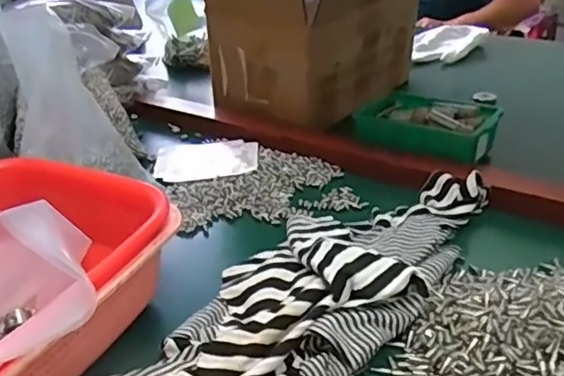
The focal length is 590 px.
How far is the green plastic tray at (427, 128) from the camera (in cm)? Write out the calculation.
Endpoints: (351, 115), (494, 137)
Physical size ≈ 16.9 cm
Apparent size = sqrt((494 - 351)^2 + (137 - 115)^2) = 145 px
Depth = focal length * physical size / apparent size = 590 * 16.9 / 145 = 68.8 cm
